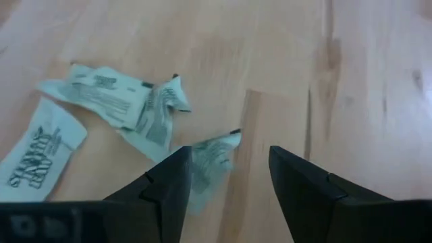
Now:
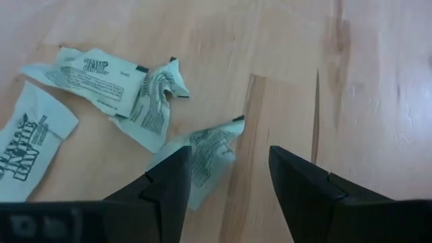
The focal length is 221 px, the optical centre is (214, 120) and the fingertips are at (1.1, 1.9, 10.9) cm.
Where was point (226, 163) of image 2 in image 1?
[224, 171]
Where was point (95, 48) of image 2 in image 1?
[105, 66]
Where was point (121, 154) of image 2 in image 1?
[127, 164]
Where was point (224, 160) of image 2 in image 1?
[222, 169]
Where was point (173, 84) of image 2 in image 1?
[176, 99]
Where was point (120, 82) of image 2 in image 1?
[127, 97]
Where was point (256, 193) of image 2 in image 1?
[252, 200]
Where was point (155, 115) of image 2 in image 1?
[159, 127]
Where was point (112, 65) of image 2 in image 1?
[120, 81]
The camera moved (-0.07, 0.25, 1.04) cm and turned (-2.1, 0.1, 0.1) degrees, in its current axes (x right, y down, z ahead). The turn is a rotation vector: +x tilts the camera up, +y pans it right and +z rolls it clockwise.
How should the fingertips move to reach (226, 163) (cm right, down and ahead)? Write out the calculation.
Same point in image 1: (224, 171)
Lens distortion: small
Corrected for the turn = (224, 171) rotated by (2.1, -0.1, -0.1) degrees = (224, 163)
Shift in x = 224 − 226 = -2 px, too small to triangulate
Depth by eye ≈ 11.5 cm
Right of the camera = (x − centre x) × depth / focal length = (226 − 214) × 11.5 / 221 = 0.6 cm
Down from the camera = (y − centre y) × depth / focal length = (163 − 120) × 11.5 / 221 = 2.2 cm
Offset = (right, down, depth) − fingertips = (0.6, 2.2, 11.5) − (1.1, 1.9, 10.9) = (-0.5, 0.3, 0.6) cm
Between the fingers? yes
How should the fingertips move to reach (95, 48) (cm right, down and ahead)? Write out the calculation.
Same point in image 1: (105, 66)
Lens distortion: small
Corrected for the turn = (105, 66) rotated by (2.1, -0.1, -0.1) degrees = (103, 57)
Shift in y = 57 − 48 = 9 px, too small to triangulate
Depth by eye ≈ 12.5 cm
Right of the camera = (x − centre x) × depth / focal length = (95 − 214) × 12.5 / 221 = -6.7 cm
Down from the camera = (y − centre y) × depth / focal length = (48 − 120) × 12.5 / 221 = -4.1 cm
Offset = (right, down, depth) − fingertips = (-6.7, -4.1, 12.5) − (1.1, 1.9, 10.9) = (-7.8, -6.0, 1.6) cm
Between the fingers? no
